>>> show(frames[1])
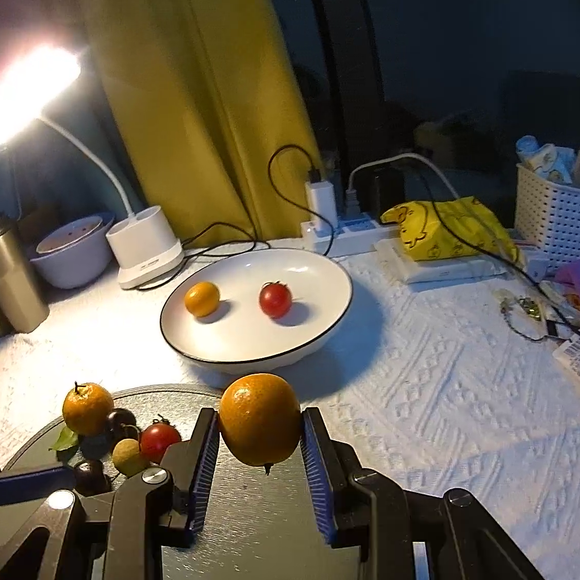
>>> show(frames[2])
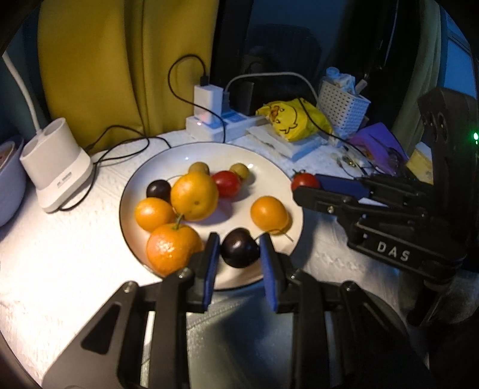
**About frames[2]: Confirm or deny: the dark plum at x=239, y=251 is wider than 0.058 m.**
No.

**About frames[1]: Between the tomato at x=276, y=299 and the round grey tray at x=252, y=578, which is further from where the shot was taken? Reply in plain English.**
The tomato lies farther out.

